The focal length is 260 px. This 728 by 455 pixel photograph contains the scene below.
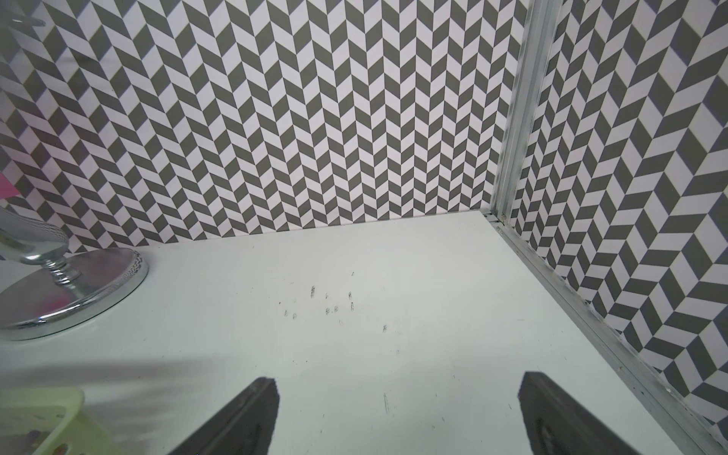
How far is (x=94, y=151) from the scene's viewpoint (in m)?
0.387

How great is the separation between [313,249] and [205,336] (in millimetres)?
184

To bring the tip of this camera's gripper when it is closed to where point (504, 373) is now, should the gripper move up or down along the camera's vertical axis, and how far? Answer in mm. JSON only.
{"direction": "down", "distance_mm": 78}

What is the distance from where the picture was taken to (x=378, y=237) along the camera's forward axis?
0.448 m

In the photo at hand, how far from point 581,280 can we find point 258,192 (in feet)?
1.715

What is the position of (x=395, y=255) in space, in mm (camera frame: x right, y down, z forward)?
(34, 32, 409)

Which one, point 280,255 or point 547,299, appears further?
point 280,255

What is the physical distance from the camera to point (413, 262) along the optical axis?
39.2 centimetres

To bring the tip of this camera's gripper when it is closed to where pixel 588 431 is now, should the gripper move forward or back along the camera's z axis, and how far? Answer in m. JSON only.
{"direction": "back", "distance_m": 0.032}

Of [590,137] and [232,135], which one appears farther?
[232,135]

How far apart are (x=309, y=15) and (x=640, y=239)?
483 millimetres

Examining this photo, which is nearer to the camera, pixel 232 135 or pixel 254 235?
pixel 232 135

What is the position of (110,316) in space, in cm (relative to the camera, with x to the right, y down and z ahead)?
(-33.4, 9.6, 32.0)

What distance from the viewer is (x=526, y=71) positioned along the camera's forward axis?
1.335 feet

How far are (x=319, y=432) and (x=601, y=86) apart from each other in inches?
18.40

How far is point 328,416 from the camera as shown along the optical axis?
22.3 cm

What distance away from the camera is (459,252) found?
16.13 inches

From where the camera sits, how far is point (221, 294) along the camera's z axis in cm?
34.7

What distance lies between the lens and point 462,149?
472mm

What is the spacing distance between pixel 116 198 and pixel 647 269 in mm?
745

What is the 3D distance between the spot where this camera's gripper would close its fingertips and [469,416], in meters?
0.178

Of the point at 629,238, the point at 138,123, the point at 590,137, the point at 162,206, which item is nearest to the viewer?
the point at 629,238

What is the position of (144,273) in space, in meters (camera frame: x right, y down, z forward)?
(-0.348, 0.054, 0.383)

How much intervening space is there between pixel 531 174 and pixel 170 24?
577 millimetres

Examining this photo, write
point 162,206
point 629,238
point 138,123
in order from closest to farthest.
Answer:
1. point 629,238
2. point 138,123
3. point 162,206

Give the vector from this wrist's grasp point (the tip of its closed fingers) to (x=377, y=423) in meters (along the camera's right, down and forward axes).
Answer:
(-0.003, 0.101, 0.124)

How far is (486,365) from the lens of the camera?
10.23 inches
